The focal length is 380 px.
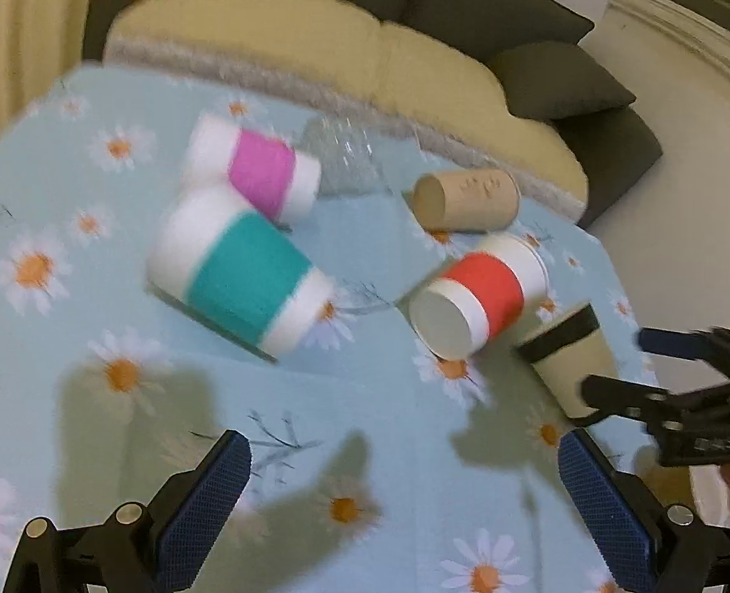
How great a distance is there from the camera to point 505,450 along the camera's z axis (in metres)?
0.246

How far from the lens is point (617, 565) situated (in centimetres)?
5.8

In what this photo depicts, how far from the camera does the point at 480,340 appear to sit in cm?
24.1

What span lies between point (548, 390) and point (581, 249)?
281 mm

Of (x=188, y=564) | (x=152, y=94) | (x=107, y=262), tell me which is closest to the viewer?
(x=188, y=564)

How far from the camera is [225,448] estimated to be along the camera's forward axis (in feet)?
0.315

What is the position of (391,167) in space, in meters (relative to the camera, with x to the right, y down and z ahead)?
(0.025, -0.135, 0.387)

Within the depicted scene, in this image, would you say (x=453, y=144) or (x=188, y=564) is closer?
(x=188, y=564)

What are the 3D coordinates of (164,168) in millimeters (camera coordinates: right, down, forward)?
(-163, -105, 270)

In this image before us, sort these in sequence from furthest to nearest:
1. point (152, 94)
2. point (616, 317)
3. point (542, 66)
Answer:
point (542, 66)
point (616, 317)
point (152, 94)

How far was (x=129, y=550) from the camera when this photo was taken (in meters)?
0.054

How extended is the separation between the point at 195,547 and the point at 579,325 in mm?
276

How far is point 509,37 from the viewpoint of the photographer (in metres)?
0.898

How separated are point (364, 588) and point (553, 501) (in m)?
0.160

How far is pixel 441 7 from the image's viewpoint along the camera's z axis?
88.6cm

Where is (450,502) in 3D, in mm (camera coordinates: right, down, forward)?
(51, 126, 208)

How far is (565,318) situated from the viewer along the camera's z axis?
25.8 cm

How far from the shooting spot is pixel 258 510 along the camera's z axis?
169 mm

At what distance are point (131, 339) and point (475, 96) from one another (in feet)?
2.663

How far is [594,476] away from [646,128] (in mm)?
982

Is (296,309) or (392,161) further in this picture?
(392,161)

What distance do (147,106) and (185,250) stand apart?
24.9cm

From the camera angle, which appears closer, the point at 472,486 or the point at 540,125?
the point at 472,486
